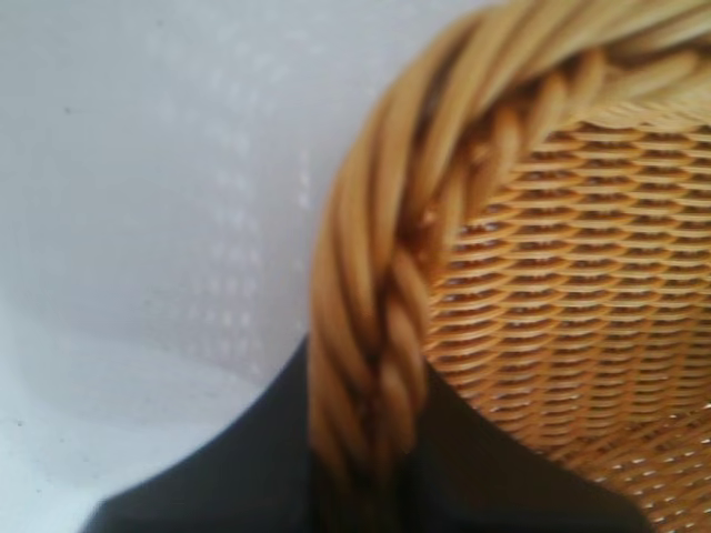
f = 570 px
Prompt: Which one's nearer, the surface at 524,425 or the surface at 288,41?
Response: The surface at 288,41.

Prompt: What's the depth to the surface at 98,465? Roughly is fine. Spell it out.
Response: One hundred seventy-nine millimetres.

Prompt: Q: distance between the surface at 276,151 and the surface at 454,347? Roughly is fine. Spell it out.
Response: Seventy-nine millimetres.

Prompt: what is the distance from camera to the surface at 276,151 minus the distance to the surface at 411,461
Roughly is fine. Spell it out.
Response: Eighty millimetres.

Prompt: i need the depth for the surface at 454,347
Roughly is fine. Spell it out.
Response: One hundred seventy-five millimetres.

Prompt: How far does the surface at 524,425 sit from the surface at 482,446? Roughly is fine. Spell it out.
Response: One hundred thirty-one millimetres.

Prompt: How far is it from the surface at 411,461 over to the surface at 98,465? Roughly is fine. Spell it out.
Response: One hundred forty-two millimetres.

